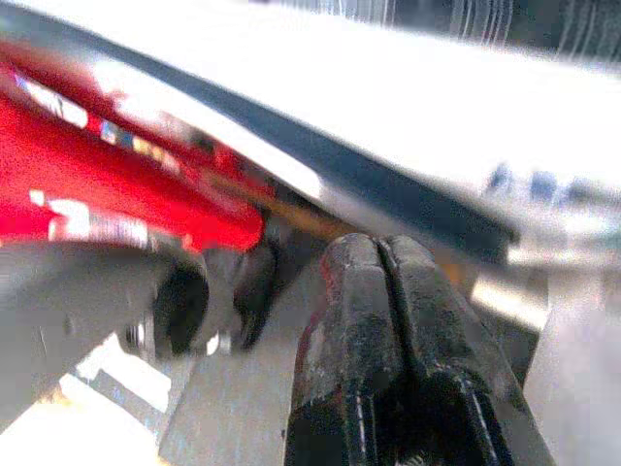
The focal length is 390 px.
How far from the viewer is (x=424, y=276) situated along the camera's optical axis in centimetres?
7.0

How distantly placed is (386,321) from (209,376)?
2.259 feet

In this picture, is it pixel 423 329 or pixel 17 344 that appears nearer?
pixel 423 329

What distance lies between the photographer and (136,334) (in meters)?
0.31

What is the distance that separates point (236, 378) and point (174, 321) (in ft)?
1.23

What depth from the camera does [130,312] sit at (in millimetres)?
286

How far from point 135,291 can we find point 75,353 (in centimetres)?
5.7

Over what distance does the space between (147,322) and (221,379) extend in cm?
40.8

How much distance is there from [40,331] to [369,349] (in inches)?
9.05

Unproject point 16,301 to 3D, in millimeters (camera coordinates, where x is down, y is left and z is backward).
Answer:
(40, 159, -209)

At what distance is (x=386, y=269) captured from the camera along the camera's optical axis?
0.08 m

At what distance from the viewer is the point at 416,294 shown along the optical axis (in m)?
0.07

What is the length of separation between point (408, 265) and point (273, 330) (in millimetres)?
613

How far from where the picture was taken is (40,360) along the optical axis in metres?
0.22

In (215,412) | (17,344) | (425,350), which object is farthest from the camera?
(215,412)

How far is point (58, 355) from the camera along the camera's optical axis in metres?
0.23

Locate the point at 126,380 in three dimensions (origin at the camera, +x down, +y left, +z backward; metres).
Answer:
(0.285, 0.347, -0.726)

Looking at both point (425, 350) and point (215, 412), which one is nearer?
point (425, 350)

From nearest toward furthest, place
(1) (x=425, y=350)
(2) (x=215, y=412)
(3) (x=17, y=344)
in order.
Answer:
(1) (x=425, y=350), (3) (x=17, y=344), (2) (x=215, y=412)

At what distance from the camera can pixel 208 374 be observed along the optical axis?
67.8 cm

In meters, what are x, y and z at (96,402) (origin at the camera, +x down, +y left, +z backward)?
(0.333, 0.411, -0.740)

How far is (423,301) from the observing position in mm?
64
